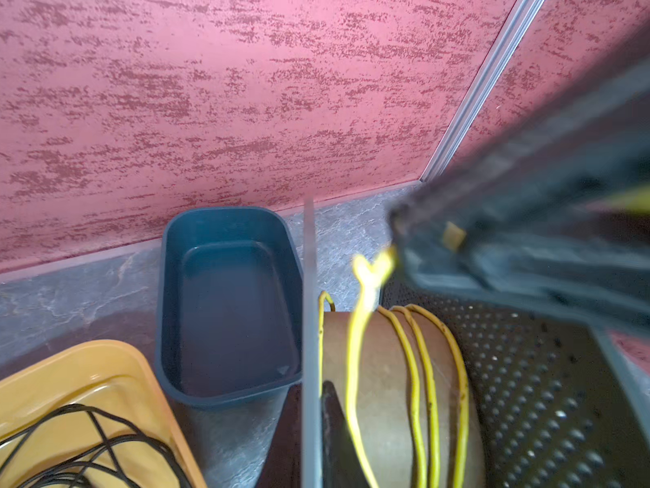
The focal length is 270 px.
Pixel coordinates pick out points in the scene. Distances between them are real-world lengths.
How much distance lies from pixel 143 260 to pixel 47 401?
0.18 m

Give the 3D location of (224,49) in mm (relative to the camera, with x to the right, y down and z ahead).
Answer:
(-115, -208, 304)

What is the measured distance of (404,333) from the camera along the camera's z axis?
0.12 meters

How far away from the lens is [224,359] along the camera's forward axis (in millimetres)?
317

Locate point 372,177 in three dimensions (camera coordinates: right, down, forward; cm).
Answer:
(11.0, -14.5, 64.9)

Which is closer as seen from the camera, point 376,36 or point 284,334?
point 284,334

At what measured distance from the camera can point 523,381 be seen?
0.264 ft

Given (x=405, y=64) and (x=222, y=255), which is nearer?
(x=222, y=255)

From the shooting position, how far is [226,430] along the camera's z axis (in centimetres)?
27.7

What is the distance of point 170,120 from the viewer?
0.32 meters

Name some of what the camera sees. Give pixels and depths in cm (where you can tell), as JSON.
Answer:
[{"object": "yellow cable", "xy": [358, 338]}, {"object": "core", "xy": [383, 401], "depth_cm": 10.3}]

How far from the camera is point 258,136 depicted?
0.41 m

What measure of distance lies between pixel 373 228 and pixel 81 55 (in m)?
0.47

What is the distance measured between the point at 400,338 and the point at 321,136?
1.378ft

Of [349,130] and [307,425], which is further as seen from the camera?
[349,130]

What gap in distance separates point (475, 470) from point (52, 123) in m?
0.41

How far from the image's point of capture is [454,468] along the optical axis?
9.7cm

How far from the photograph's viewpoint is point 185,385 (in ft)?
0.94
